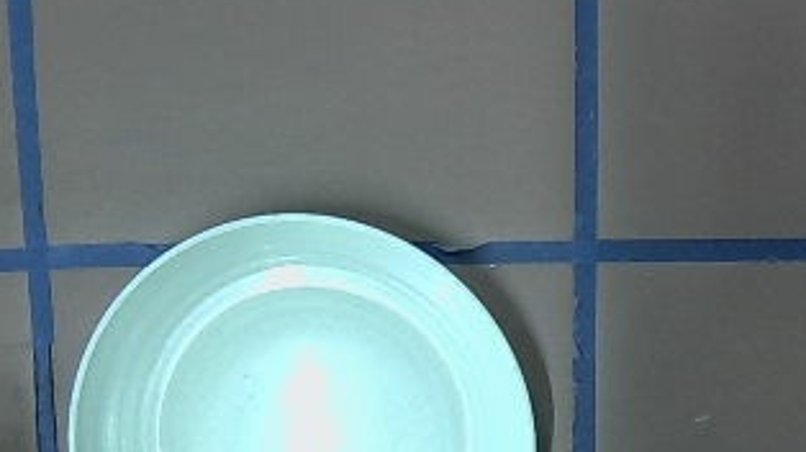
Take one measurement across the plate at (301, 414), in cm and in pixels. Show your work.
Physical span: about 19.7 cm
Opposite edges: (70, 444), (532, 444)
Apparent span = 532 - 70 = 462 px
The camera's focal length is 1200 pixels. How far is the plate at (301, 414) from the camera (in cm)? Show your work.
Depth = focal length * physical span / apparent span = 1200 * 19.7 / 462 = 51.2 cm
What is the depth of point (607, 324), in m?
0.519
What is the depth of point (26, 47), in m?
0.509
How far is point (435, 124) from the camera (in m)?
0.509
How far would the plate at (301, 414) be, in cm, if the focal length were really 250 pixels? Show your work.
Depth = focal length * physical span / apparent span = 250 * 19.7 / 462 = 10.7 cm
